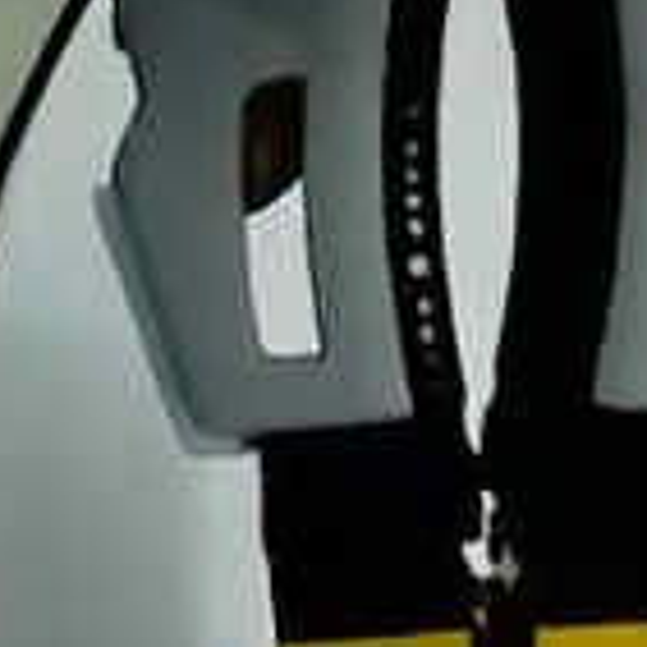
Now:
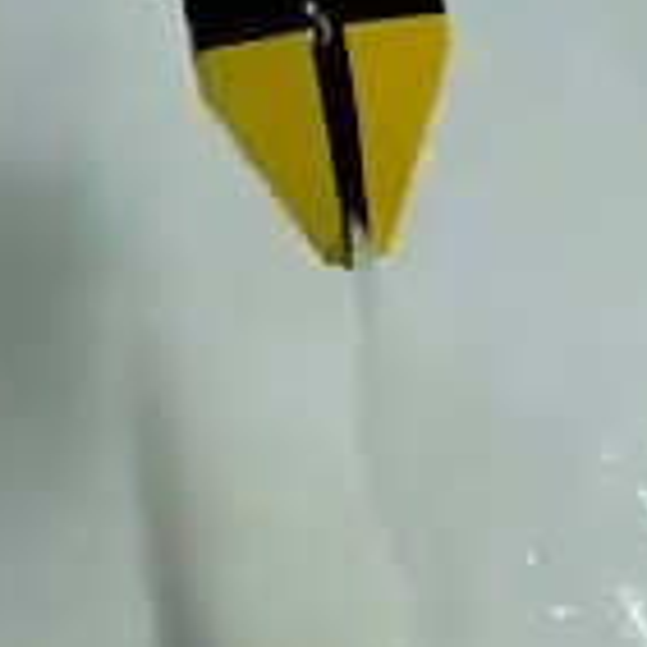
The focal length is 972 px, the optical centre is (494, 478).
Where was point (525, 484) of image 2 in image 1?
out of view
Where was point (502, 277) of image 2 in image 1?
hidden
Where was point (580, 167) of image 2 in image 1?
out of view
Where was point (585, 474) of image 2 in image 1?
out of view
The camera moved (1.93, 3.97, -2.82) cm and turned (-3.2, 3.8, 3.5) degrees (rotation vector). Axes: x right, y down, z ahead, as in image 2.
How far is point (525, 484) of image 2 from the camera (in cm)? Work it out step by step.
Match in image 1: out of view, so can't triangulate
Depth: about 24.7 cm
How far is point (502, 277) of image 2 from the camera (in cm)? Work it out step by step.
Match in image 1: hidden, so can't triangulate
Depth: about 30.9 cm
